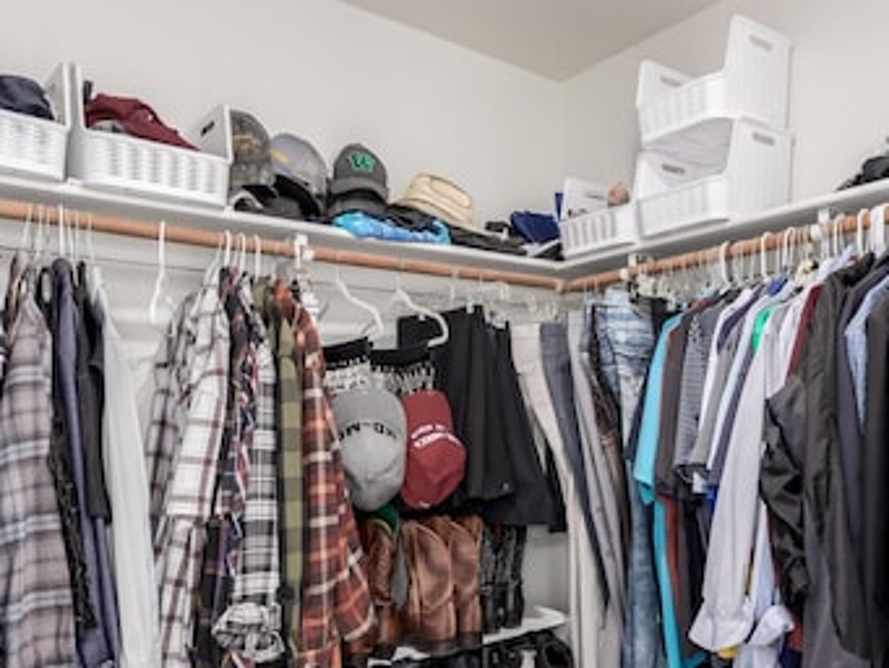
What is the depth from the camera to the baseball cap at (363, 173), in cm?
200.4
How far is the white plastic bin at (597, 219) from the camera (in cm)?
223.1
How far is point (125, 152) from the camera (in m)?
1.584
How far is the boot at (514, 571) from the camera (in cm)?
217.6
